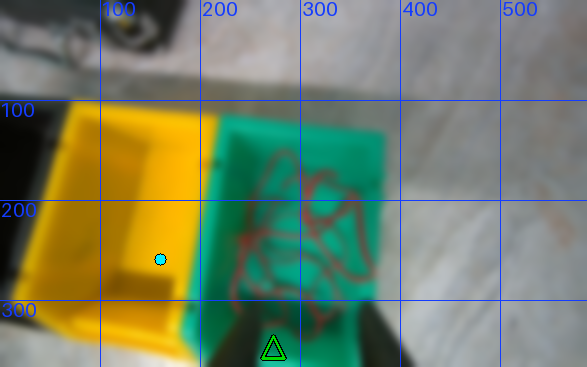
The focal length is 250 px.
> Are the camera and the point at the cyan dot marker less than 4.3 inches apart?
no
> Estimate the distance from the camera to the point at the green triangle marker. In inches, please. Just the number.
7.9
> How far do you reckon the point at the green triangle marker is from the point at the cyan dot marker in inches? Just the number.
5.3
